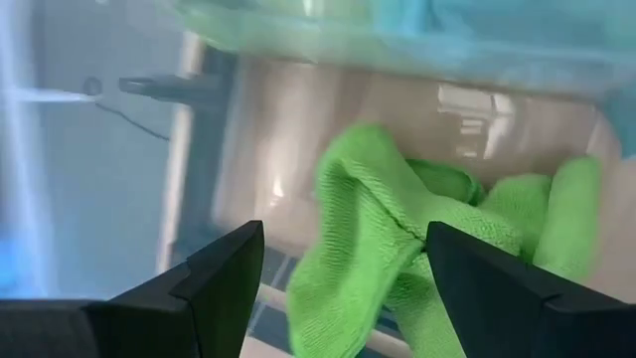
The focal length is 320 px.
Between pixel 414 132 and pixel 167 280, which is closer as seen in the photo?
pixel 167 280

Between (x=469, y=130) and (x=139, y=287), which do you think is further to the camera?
(x=469, y=130)

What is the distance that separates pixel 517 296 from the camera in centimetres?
6.6

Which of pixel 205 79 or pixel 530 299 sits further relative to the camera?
pixel 205 79

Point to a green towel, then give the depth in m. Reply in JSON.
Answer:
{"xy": [378, 234], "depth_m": 0.148}

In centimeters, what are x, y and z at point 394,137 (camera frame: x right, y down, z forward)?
(5.0, -3.0, 21.7)

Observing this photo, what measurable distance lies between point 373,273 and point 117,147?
0.264 metres

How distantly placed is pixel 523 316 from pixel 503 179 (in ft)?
0.537

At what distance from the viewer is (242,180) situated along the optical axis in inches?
10.05

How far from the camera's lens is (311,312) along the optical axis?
0.155 m

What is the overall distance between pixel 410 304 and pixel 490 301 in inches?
3.36

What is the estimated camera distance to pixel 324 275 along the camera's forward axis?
158mm

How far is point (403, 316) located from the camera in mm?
156

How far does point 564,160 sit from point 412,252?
5.12 inches

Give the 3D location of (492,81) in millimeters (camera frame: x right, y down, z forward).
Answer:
(103, -60, 190)

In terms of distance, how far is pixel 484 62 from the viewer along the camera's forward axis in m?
0.177

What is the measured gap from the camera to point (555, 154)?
195 millimetres

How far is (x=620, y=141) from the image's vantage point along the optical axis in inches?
7.28
